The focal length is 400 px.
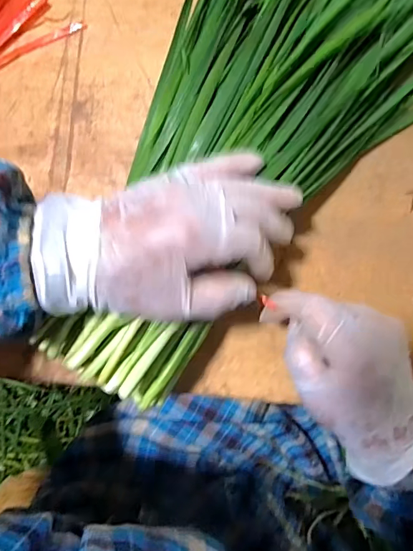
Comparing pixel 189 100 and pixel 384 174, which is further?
pixel 384 174

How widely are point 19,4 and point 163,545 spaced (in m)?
0.434

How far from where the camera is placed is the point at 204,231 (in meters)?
0.197

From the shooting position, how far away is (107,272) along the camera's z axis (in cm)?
19.9

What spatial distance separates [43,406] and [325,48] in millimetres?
822

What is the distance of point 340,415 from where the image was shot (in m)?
0.235

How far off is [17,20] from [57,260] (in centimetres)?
28.2

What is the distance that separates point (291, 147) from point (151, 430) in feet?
1.008

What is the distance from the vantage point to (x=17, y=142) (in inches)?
13.40

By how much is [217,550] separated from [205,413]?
17.7cm

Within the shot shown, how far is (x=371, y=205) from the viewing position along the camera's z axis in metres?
0.331

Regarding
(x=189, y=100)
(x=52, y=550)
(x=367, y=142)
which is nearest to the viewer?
(x=52, y=550)

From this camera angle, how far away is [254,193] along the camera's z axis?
230mm

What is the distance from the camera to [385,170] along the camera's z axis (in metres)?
0.331

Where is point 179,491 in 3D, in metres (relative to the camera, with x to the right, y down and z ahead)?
(-0.027, 0.203, 0.395)

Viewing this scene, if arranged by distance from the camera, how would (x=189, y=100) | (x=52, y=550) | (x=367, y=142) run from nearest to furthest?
1. (x=52, y=550)
2. (x=189, y=100)
3. (x=367, y=142)

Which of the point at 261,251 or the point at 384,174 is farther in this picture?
the point at 384,174

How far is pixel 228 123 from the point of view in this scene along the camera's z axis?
25.1cm

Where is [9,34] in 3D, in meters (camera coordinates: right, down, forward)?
(-0.178, -0.219, 0.341)

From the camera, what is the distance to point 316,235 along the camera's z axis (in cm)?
33.2

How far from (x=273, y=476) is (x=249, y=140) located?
40.7cm

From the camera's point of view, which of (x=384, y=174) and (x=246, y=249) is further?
(x=384, y=174)

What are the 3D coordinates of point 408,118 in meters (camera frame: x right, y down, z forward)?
(0.165, -0.130, 0.324)
